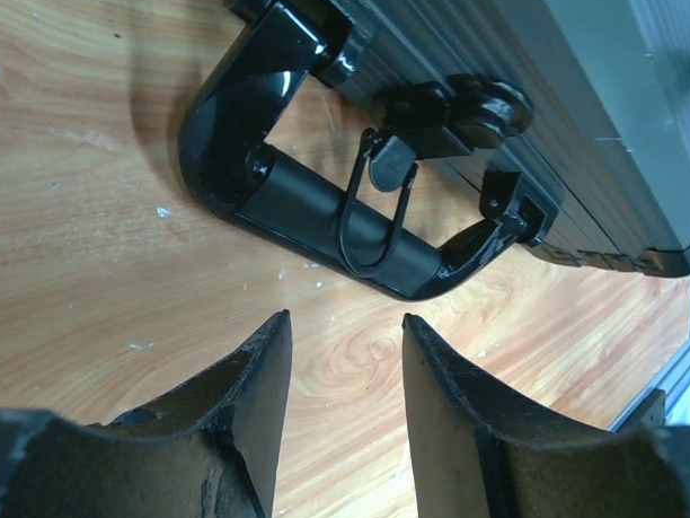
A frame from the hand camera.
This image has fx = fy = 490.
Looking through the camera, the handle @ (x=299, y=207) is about 15 centimetres away.
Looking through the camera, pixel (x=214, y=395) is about 9 centimetres away.
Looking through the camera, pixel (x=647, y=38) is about 12 centimetres away.
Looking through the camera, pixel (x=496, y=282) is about 27 centimetres away.
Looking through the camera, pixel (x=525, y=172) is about 18 centimetres away.
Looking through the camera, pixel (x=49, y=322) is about 13 centimetres away.
